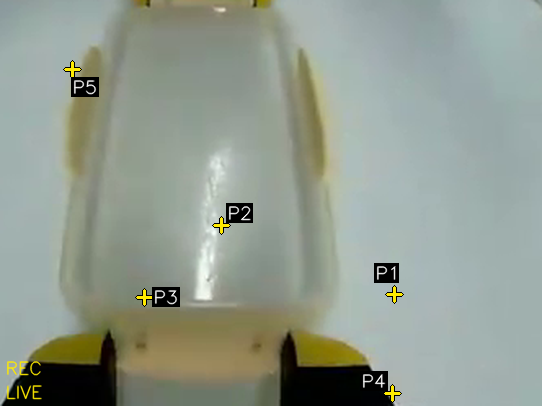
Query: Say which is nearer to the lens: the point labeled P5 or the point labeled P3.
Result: the point labeled P3
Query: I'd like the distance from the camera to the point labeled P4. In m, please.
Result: about 0.132 meters
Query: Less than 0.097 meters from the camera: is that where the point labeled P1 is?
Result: no
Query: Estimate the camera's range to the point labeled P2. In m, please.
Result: about 0.136 meters
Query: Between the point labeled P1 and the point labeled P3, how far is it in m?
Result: about 0.107 meters
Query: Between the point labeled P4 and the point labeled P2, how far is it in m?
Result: about 0.108 meters
